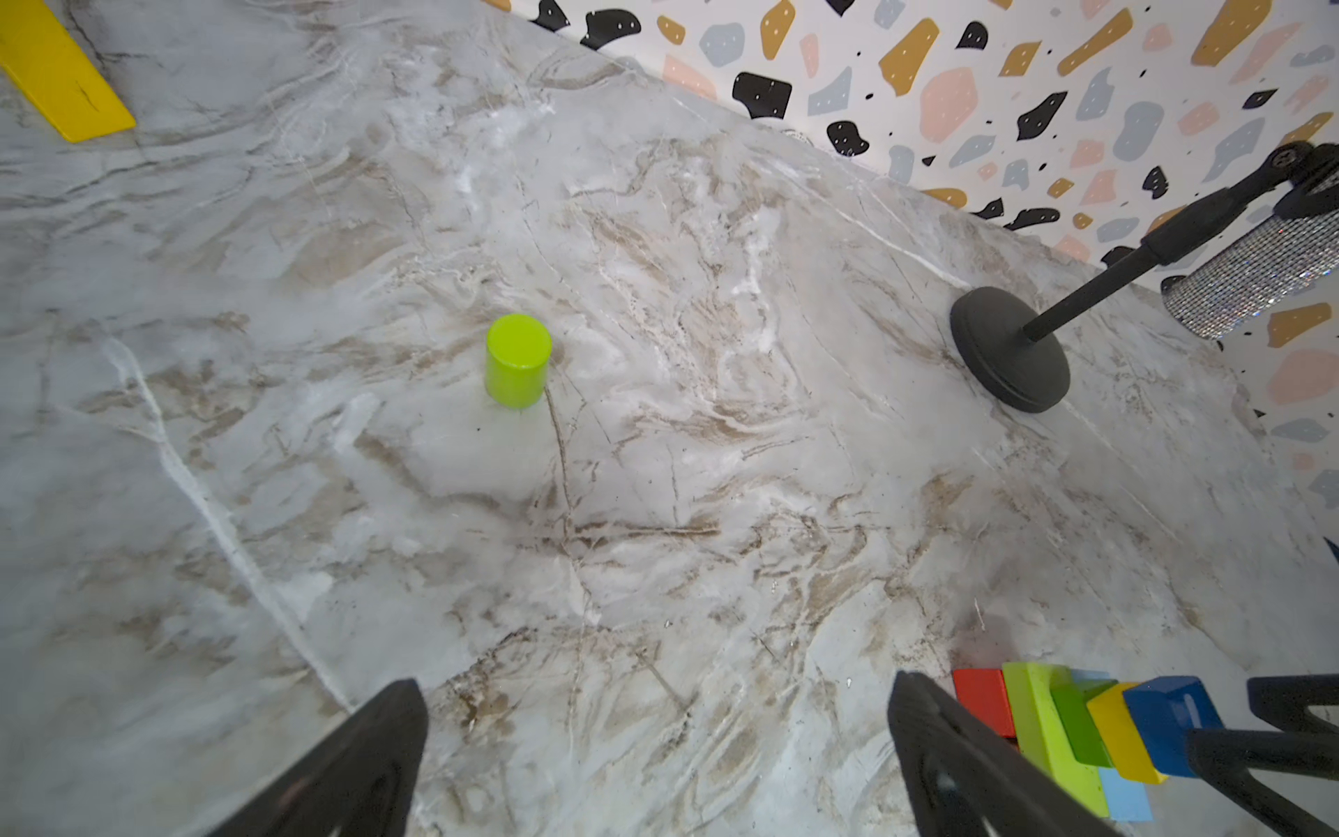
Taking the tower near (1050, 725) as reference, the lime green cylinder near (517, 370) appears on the left side in the photo.
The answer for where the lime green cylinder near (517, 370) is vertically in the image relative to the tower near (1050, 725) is up.
